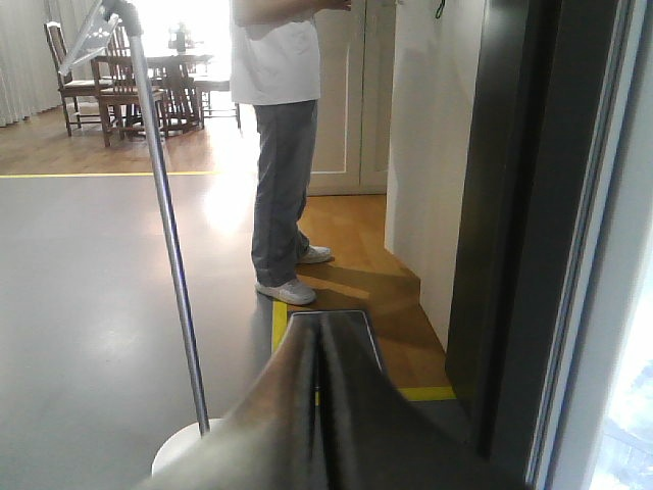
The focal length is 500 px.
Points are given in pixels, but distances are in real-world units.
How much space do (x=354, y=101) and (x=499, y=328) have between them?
244.0 centimetres

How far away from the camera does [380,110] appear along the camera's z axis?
9.137 ft

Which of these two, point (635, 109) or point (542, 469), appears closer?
point (635, 109)

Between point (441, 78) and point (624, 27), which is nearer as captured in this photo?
point (624, 27)

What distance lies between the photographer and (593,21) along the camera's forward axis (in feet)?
1.049

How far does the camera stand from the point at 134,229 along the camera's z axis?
8.812 feet

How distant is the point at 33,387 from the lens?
154.2 centimetres

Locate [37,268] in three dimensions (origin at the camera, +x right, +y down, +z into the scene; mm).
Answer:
(-1247, 205, 2275)

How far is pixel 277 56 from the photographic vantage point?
1.533 meters

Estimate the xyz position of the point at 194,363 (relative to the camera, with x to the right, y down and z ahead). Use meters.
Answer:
(-0.257, 0.301, 1.080)

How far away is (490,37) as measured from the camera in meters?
1.137

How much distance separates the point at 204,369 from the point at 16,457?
0.535 meters

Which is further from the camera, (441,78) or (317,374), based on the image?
(441,78)

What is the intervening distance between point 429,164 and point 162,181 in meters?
1.109

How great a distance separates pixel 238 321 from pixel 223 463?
1.838m

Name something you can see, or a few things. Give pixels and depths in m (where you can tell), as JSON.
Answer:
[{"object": "person", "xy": [281, 143], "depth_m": 1.684}, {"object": "table", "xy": [176, 60]}]

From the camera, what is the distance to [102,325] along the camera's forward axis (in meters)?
1.845

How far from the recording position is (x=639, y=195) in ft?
1.127
